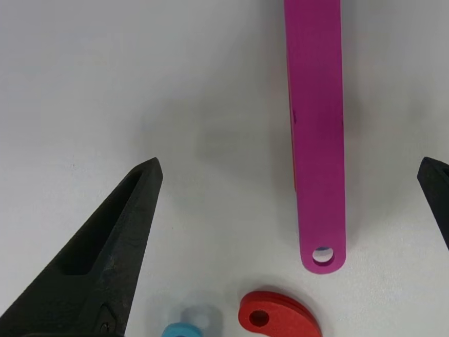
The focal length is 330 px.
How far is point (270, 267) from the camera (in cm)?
15.9
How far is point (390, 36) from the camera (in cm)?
13.1
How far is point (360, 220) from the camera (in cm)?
15.2
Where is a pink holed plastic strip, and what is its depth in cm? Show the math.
Position in the image: (313, 21)
Opposite edges: (292, 137), (343, 135)
Apparent size = √((343 − 292)² + (137 − 135)²) = 51 px
Actual size ≈ 1.9 cm
Depth = focal length × actual size / apparent size = 330 × 1.9 / 51 = 12.3 cm
